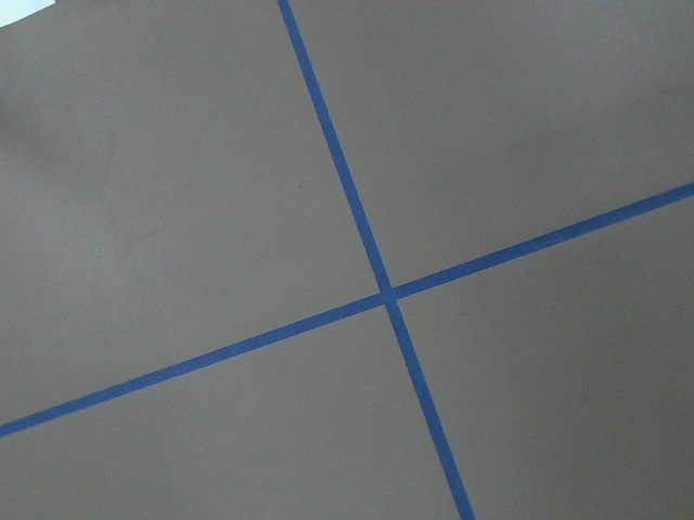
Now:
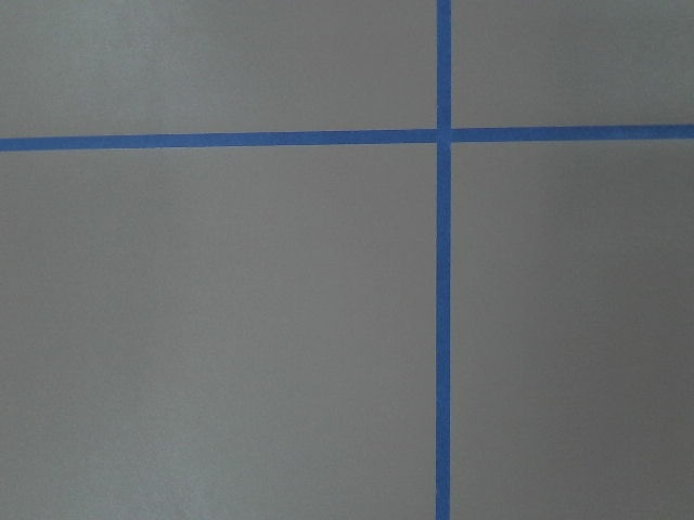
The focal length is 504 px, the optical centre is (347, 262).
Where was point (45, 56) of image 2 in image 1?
[38, 338]
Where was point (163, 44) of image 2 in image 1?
[133, 296]
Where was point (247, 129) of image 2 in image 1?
[221, 344]
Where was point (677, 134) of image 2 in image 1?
[585, 229]
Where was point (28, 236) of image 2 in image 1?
[57, 502]
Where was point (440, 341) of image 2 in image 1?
[452, 484]
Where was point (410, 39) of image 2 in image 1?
[333, 226]
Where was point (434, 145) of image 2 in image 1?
[382, 306]
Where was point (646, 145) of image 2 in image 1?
[563, 247]
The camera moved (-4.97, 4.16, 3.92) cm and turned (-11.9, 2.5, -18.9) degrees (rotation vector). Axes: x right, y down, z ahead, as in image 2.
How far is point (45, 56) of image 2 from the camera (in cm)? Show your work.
In image 1: (38, 338)
Lens distortion: small
Without the rotation = (38, 338) rotated by (11.9, -2.5, 18.9) degrees = (12, 123)
Parallax in y = 123 - 56 = 67 px
Pixels from centre = 123 - 262 = -139 px
Depth = (focal length × move down - pixels from centre × move ahead) / parallax = (504 × 4.16 - (-139) × 3.92) / 67 = (2096.64 - (-544.88)) / 67 = 2641.52 / 67 = 39.4 cm
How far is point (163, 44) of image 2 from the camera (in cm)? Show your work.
In image 1: (133, 296)
Lens distortion: small
Without the rotation = (133, 296) rotated by (11.9, -2.5, 18.9) degrees = (120, 114)
Parallax in y = 114 - 44 = 70 px
Pixels from centre = 114 - 262 = -148 px
Depth = (focal length × move down - pixels from centre × move ahead) / parallax = (504 × 4.16 - (-148) × 3.92) / 70 = (2096.64 - (-580.16)) / 70 = 2676.8 / 70 = 38.2 cm
